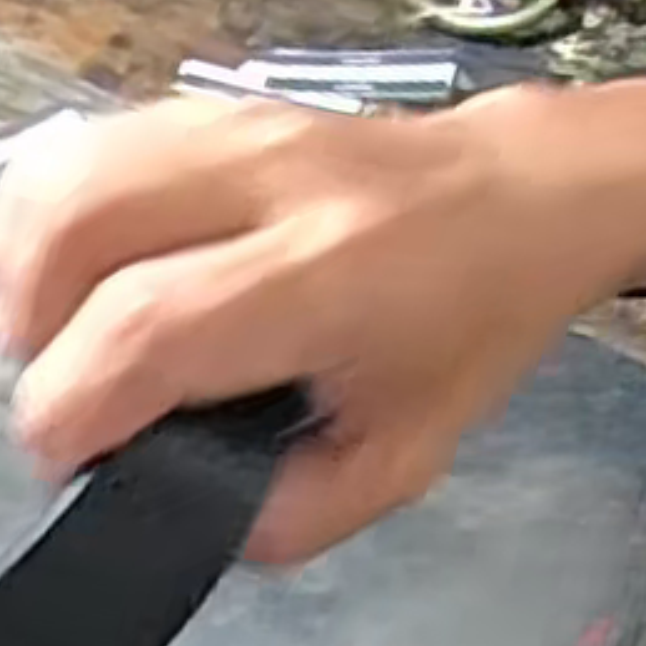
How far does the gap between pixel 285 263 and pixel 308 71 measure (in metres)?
0.480

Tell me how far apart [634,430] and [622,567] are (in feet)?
0.179

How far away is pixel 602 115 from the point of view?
36.6cm

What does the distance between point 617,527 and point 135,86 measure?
0.325m

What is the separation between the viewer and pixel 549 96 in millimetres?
365

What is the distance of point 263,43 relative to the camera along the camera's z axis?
76.1cm

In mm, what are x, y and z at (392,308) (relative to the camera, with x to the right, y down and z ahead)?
(13, -3, 293)

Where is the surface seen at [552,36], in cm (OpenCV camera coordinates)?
(10.5, -13.2, 73.7)

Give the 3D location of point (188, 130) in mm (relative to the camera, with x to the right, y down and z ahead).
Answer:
(-24, -35, 293)

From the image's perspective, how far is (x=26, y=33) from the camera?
2.558 ft

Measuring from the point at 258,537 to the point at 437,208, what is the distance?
2.76 inches

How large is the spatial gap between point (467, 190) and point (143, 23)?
48.9 centimetres

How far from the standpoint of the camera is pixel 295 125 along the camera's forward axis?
30.5 cm

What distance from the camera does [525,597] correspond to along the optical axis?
555 millimetres

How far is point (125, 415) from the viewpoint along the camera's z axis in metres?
0.268

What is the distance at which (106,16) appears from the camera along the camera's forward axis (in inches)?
31.08

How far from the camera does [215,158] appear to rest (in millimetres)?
286

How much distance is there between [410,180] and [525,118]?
5.8cm
